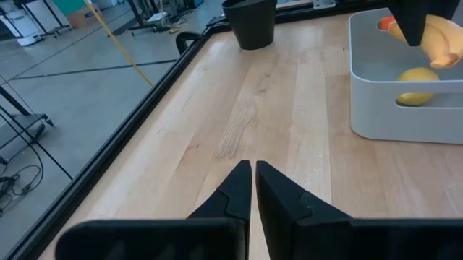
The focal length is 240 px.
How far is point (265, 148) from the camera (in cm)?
29.9
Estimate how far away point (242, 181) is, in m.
0.082
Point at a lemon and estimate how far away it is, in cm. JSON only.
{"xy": [418, 74], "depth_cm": 27.4}
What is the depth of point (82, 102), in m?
2.442
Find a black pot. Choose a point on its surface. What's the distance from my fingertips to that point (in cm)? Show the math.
Where the fingertips would meet: at (255, 173), depth ≈ 11.0 cm
Black pot: at (249, 14), depth ≈ 47.2 cm
Forward = object depth - fingertip depth = 47.2 - 11.0 = 36.2 cm
Right of the fingertips ≈ 2.4 cm
Down from the fingertips ≈ -25.9 cm
Straight-line distance = √(forward² + right² + down²) = √(36.2² + 2.4² + (-25.9)²) = 44.6 cm
